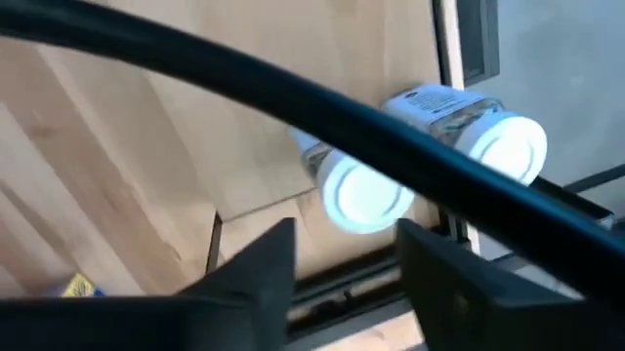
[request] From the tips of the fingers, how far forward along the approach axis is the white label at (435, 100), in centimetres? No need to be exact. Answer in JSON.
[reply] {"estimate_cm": 11}
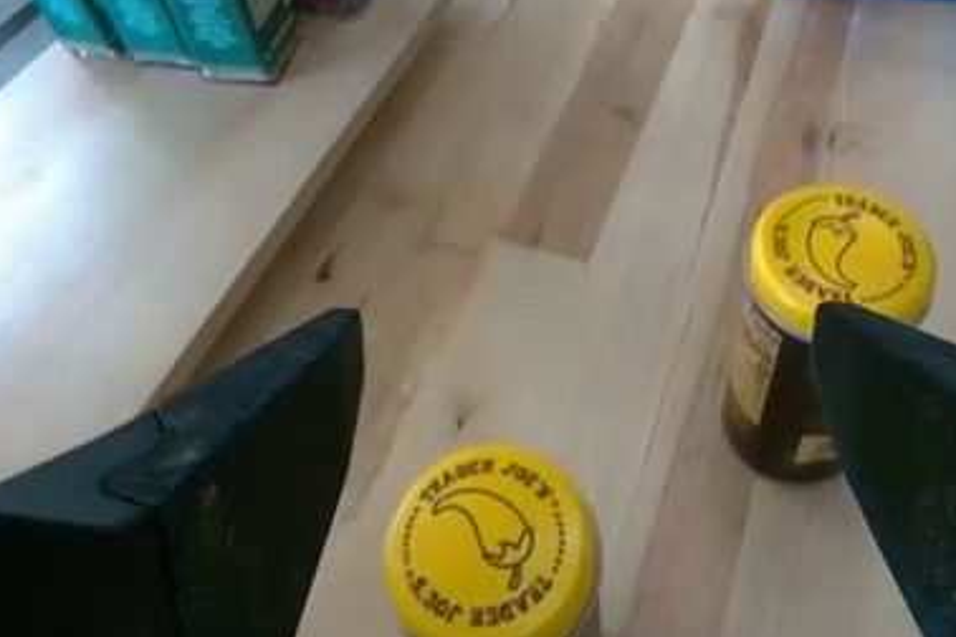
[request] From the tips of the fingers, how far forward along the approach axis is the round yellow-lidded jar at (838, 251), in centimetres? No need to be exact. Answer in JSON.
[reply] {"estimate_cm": 11}
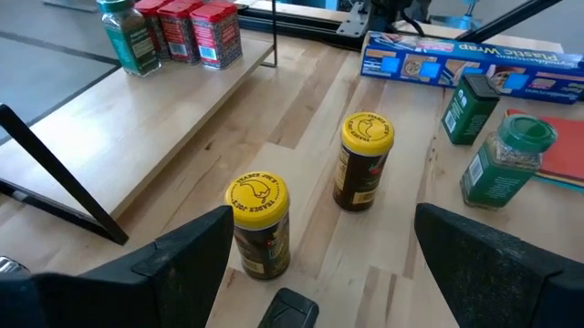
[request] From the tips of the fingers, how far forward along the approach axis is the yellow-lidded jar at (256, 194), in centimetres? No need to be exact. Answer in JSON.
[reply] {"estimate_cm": 10}
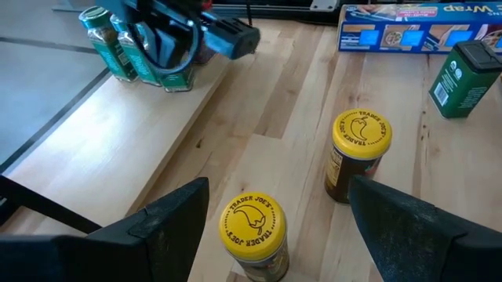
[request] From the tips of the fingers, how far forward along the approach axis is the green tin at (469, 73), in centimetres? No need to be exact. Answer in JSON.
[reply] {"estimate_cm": 21}
